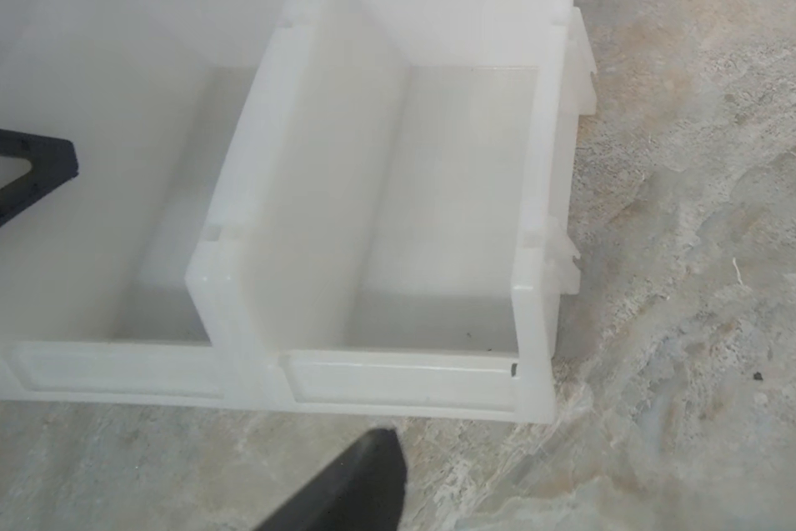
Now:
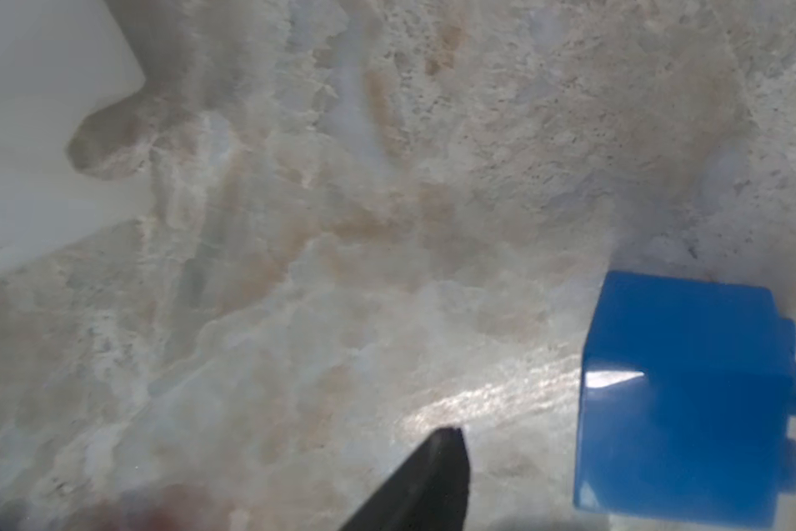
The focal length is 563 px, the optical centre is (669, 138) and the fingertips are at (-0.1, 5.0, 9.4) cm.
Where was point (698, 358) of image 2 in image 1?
out of view
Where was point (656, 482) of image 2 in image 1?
out of view
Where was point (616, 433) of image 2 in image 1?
out of view
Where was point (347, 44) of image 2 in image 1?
[668, 385]
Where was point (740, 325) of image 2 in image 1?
out of view
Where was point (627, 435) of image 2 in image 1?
out of view
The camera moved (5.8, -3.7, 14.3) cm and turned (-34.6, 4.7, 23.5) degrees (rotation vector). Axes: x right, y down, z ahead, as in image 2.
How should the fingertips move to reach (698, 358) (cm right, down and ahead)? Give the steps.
In image 1: out of view, so can't triangulate
Estimated depth ≈ 10.2 cm
Right of the camera ≈ 0.5 cm
Down from the camera ≈ 3.7 cm
From the fingertips = (right, down, depth) − fingertips = (0.5, 3.7, 10.2) − (-0.1, 5.0, 9.4) = (0.6, -1.3, 0.8) cm
Between the fingers? maybe
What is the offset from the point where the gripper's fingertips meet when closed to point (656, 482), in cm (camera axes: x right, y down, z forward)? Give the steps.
In image 1: out of view, so can't triangulate
Estimated depth ≈ 10.4 cm
Right of the camera ≈ -0.2 cm
Down from the camera ≈ 6.0 cm
From the fingertips = (right, down, depth) − fingertips = (-0.2, 6.0, 10.4) − (-0.1, 5.0, 9.4) = (-0.1, 1.0, 1.0) cm
Between the fingers? maybe
